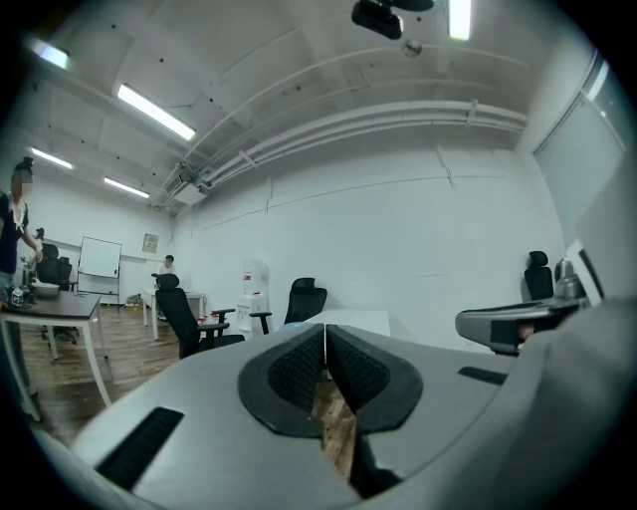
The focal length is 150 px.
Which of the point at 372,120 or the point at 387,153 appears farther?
the point at 387,153

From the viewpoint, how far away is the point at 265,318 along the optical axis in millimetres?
1422

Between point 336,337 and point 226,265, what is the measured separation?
2818mm

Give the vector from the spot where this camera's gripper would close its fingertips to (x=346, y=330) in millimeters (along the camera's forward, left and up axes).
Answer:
(-13, -9, 0)

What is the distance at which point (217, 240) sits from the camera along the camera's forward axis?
8.480 ft

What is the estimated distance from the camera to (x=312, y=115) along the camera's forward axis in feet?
5.854

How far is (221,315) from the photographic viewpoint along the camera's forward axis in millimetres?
1341

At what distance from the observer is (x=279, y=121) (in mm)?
1780

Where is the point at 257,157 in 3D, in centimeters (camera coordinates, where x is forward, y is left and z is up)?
(186.2, 93.2, 137.9)

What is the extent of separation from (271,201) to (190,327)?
1.921 metres

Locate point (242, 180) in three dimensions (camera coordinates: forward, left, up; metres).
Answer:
(2.638, 1.591, 1.454)

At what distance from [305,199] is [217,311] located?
1705 mm

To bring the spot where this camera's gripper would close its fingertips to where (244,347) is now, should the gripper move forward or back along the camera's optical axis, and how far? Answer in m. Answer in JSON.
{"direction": "back", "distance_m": 0.040}

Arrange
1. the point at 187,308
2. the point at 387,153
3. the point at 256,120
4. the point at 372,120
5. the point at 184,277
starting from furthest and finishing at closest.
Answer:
the point at 184,277 > the point at 256,120 > the point at 387,153 > the point at 372,120 > the point at 187,308

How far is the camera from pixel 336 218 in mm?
1740

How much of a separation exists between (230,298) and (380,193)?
105.00 inches

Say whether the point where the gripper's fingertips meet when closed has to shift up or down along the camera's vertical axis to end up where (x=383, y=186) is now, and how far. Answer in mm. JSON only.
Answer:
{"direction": "up", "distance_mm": 828}

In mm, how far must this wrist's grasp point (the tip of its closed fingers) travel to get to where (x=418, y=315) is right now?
1550

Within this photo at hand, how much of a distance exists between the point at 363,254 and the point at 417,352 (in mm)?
1547

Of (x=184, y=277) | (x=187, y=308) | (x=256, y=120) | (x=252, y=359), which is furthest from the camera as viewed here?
(x=184, y=277)

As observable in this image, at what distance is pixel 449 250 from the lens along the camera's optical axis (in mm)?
1234

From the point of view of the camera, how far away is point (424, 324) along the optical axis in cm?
119.7

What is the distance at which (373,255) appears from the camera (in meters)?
1.515

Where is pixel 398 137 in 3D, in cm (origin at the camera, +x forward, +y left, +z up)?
(162.6, -104.6, 157.9)

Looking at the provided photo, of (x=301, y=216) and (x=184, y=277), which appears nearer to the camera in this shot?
(x=301, y=216)

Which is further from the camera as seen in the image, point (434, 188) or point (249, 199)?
point (249, 199)

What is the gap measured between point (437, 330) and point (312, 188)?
7.183 feet
